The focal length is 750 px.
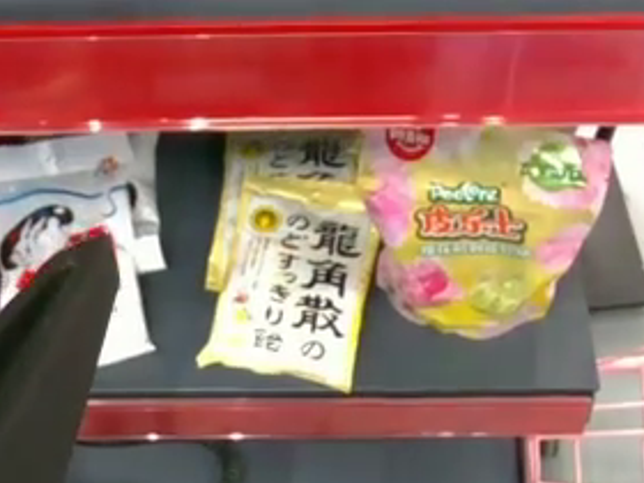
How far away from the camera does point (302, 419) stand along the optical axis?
2.111 feet

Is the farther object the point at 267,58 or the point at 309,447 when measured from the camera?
the point at 309,447

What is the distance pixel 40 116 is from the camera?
0.916 feet

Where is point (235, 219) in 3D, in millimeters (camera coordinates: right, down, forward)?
(-79, -18, 689)

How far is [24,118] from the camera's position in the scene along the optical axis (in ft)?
0.92

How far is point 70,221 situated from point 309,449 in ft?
1.61

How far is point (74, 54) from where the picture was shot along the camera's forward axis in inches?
10.51

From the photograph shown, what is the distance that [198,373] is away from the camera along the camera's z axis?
0.64 m

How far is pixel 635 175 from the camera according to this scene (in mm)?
1268

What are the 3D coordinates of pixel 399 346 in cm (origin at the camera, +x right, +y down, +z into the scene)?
(6.7, 9.2, 64.7)

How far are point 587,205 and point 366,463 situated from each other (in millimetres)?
589

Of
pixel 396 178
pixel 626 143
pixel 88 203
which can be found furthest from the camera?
pixel 626 143

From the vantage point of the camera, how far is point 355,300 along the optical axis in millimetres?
650

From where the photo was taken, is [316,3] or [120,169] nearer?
[316,3]

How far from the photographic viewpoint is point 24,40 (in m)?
0.27

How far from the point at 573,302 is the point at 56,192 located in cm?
47.5

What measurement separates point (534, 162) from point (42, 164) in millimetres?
439

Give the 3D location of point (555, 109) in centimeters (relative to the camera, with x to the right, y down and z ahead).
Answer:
(8.5, -4.8, 27.4)

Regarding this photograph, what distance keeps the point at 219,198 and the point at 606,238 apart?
74.6cm

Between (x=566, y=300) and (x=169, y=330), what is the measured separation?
0.36 metres

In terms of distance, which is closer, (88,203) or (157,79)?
(157,79)

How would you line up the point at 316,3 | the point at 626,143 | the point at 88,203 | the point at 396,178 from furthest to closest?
the point at 626,143 > the point at 88,203 > the point at 396,178 > the point at 316,3

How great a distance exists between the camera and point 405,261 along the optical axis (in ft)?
1.94
